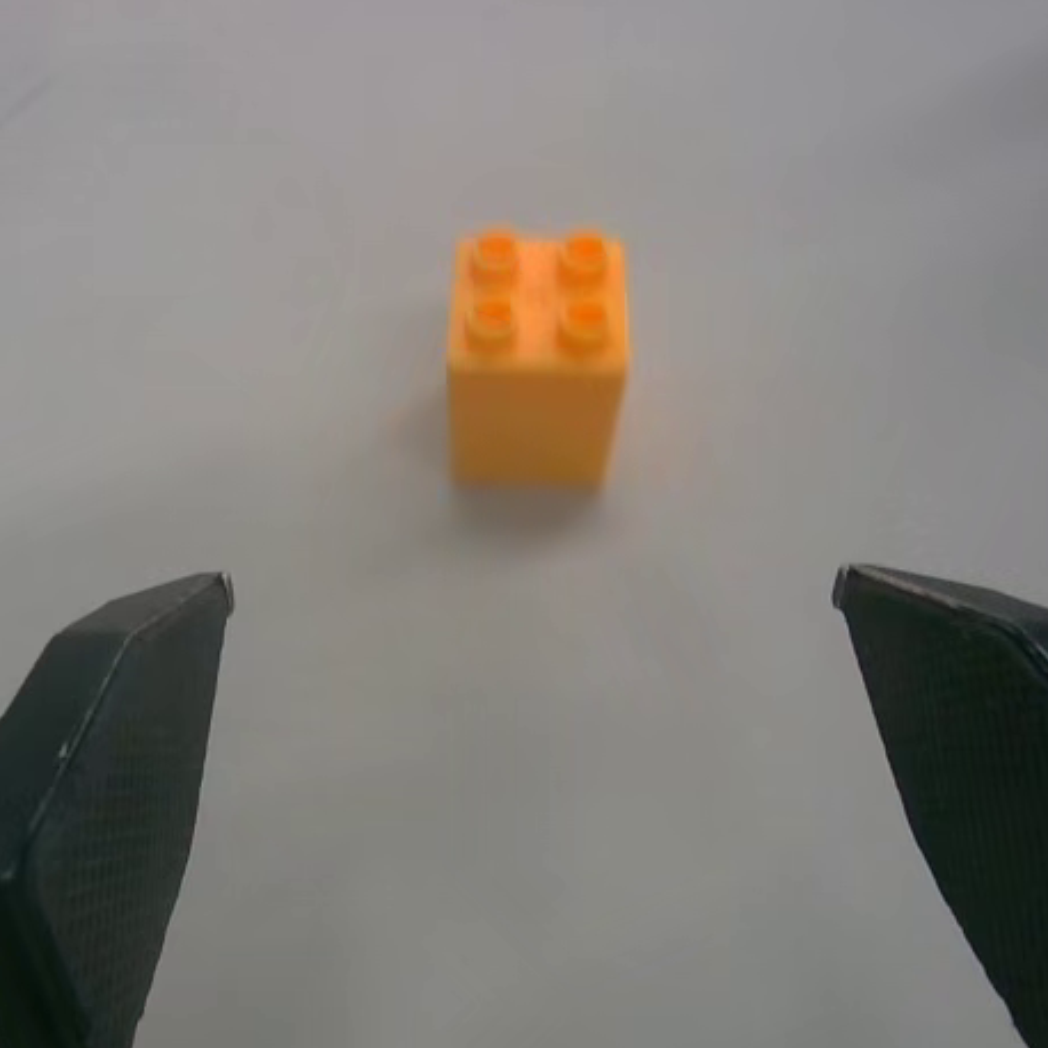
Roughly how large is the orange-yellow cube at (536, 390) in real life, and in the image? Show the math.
Actual span: about 4.6 cm
Edge pixels: (534, 483), (540, 238)
Apparent span = sqrt((540 - 534)^2 + (483 - 238)^2) = 245 px
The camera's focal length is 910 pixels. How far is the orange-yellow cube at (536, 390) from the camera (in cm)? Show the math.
Distance = focal length * actual span / apparent span = 910 * 4.6 / 245 = 17.1 cm
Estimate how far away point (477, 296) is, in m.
0.164
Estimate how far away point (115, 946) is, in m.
0.066
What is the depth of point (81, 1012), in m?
0.061
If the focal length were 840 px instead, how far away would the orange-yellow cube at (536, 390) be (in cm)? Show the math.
Distance = focal length * actual span / apparent span = 840 * 4.6 / 245 = 15.8 cm
